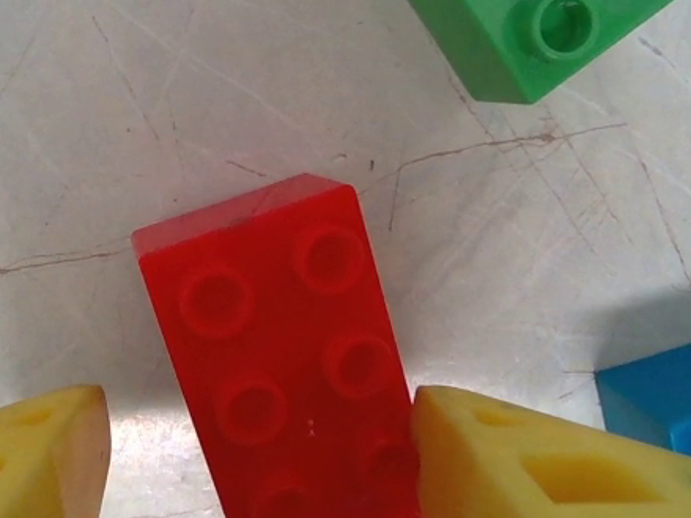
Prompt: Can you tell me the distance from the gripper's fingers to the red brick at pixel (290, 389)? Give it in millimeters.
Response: 12 millimeters

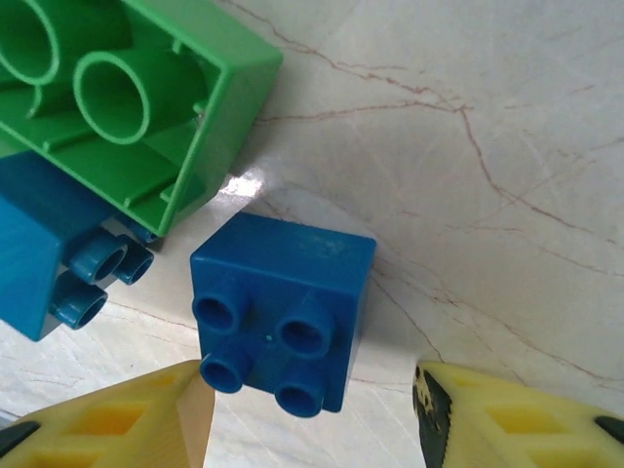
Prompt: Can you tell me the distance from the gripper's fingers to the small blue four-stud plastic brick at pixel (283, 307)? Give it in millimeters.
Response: 34 millimeters

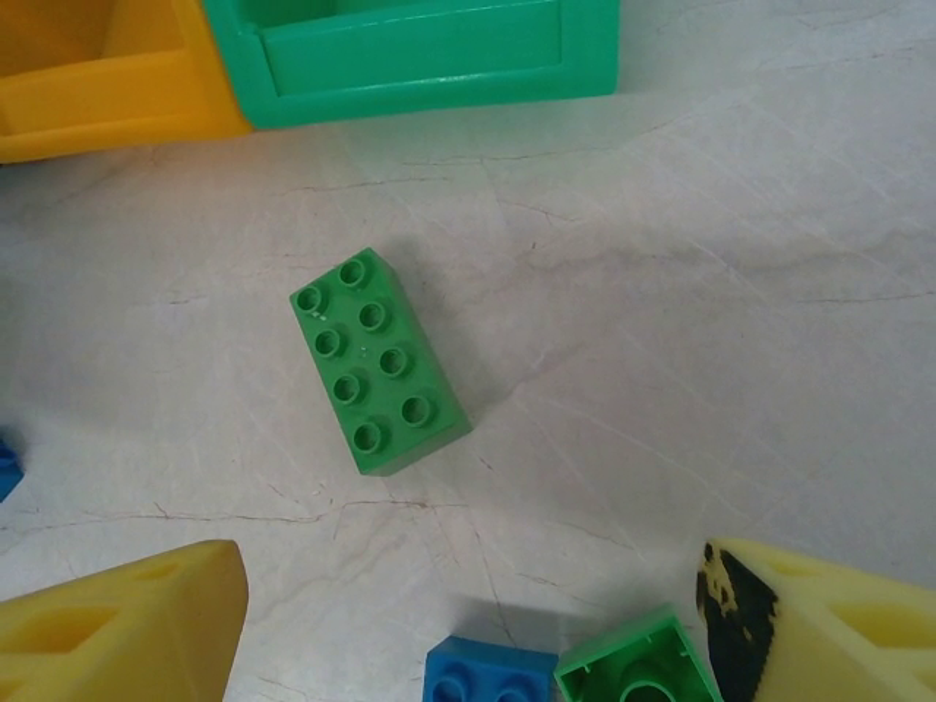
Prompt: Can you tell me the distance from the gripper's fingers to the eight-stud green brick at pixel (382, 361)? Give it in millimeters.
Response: 85 millimeters

